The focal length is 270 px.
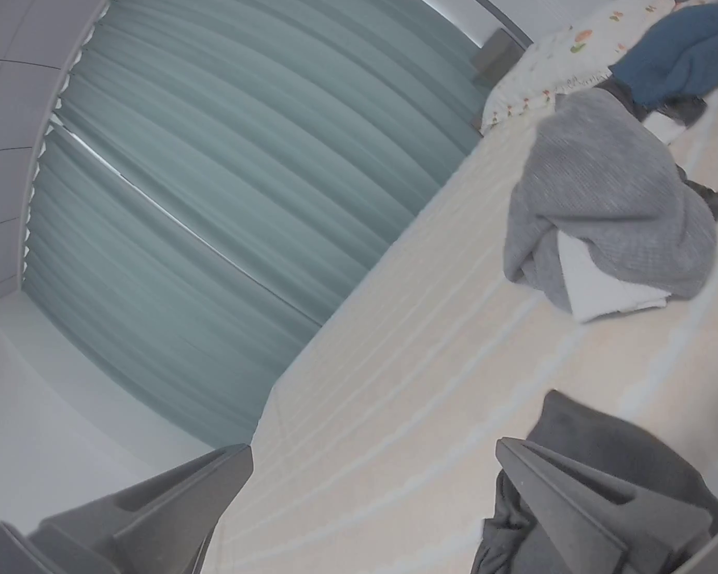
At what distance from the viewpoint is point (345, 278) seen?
1429 mm

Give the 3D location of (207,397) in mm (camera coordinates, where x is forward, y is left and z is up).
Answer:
(1758, 1152, -807)

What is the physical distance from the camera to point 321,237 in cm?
136.1

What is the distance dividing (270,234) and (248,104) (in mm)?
674

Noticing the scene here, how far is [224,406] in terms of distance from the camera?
178.2 centimetres

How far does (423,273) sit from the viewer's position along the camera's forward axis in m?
0.580

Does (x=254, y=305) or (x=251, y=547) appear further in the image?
(x=254, y=305)

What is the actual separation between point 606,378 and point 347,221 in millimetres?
1279

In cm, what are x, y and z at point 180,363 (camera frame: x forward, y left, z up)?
(165.4, 127.5, -51.9)

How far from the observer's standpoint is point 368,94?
44.76 inches

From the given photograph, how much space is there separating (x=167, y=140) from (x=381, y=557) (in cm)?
180.6

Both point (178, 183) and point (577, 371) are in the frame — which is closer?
point (577, 371)

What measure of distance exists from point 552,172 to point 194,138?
5.192ft

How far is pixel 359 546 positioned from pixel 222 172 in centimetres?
153.1

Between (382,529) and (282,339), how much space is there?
4.701 feet

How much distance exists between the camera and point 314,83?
1118mm

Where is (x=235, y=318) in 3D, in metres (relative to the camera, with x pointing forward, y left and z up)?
(1.522, 0.740, -0.182)

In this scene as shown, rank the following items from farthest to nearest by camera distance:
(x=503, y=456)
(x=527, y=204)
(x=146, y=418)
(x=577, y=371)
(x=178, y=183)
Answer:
1. (x=146, y=418)
2. (x=178, y=183)
3. (x=527, y=204)
4. (x=577, y=371)
5. (x=503, y=456)

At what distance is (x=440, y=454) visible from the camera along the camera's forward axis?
8.89 inches

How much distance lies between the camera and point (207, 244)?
1372 mm

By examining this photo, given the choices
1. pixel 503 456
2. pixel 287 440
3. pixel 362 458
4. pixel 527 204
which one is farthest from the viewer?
pixel 287 440

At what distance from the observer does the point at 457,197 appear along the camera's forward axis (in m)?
0.718

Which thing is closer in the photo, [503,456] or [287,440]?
[503,456]
